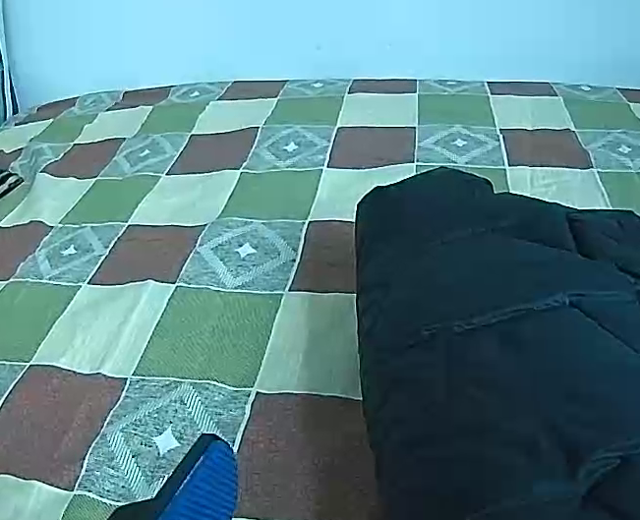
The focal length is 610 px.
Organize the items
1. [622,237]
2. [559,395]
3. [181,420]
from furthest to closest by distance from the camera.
[181,420] > [622,237] > [559,395]

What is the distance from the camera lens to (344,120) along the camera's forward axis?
0.764 metres

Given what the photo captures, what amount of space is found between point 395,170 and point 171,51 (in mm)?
530

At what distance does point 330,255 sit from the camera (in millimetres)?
533

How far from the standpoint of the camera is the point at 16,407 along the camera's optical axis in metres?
0.408

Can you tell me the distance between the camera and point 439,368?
0.277m

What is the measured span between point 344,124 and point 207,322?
1.221 ft

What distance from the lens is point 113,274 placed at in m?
0.545

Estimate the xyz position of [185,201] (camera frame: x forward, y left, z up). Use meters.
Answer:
(0.644, 0.147, 0.063)

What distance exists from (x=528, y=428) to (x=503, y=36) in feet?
2.454

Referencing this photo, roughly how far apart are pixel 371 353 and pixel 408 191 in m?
0.135

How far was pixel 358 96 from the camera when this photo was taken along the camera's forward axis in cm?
82.7

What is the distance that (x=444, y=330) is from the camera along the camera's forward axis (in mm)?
296

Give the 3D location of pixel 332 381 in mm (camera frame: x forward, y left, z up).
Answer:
(408, -7, -82)

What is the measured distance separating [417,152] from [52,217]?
0.427 meters

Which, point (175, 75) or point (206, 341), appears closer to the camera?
point (206, 341)

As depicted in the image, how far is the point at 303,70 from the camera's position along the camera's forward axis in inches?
36.65

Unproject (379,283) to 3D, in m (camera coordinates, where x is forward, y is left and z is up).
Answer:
(0.361, -0.036, -0.014)

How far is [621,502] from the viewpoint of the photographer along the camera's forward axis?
0.191 m

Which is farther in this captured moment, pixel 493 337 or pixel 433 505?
pixel 493 337

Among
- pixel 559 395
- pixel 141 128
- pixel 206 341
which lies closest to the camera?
pixel 559 395

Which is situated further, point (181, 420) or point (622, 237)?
point (181, 420)

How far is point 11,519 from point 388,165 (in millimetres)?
503
